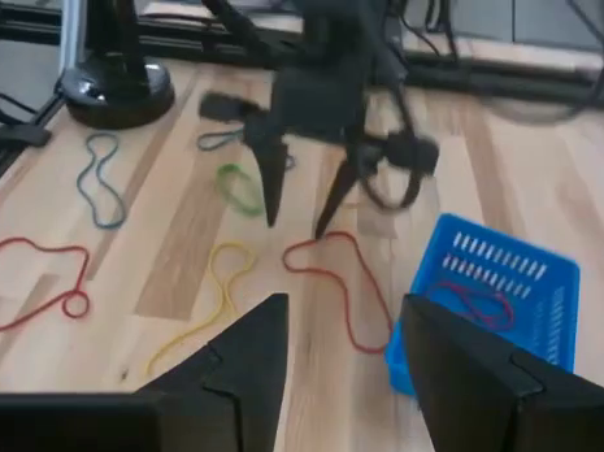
Is the blue basket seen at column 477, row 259 on the gripper's right or left side? Answer in a sentence.
Aligning the TCP with the blue basket requires a shift to the right.
What is the depth gap between the gripper fingertips and the blue basket, along the approach direction only? Roughly is fine. Answer in a sentence.
The fingertips would come level with the blue basket after a forward move of 238 mm.
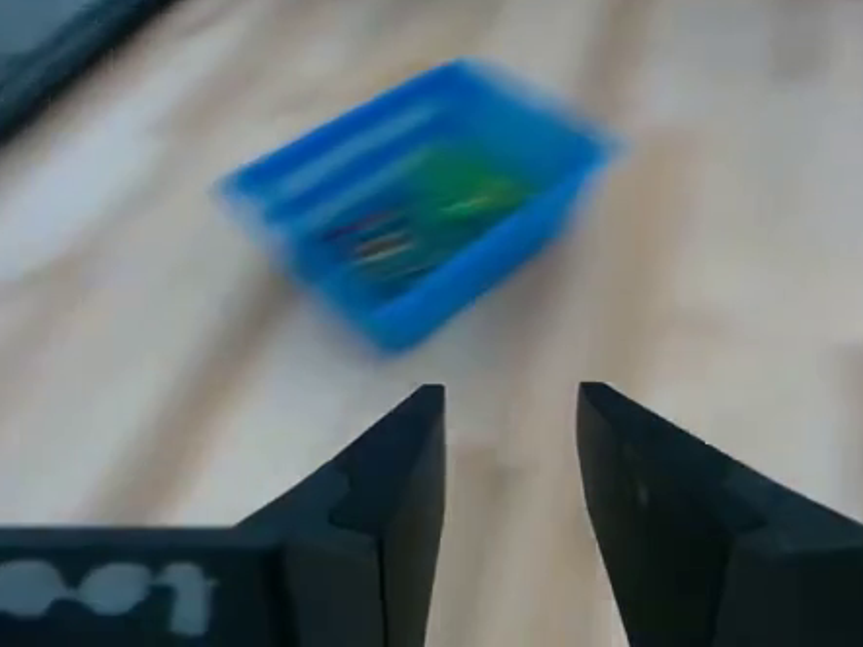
What is the depth gap between the gripper fingertips and the blue basket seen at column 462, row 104, along the approach direction only? Roughly is fine. Answer in a sentence.
The fingertips would come level with the blue basket after a forward move of 292 mm.
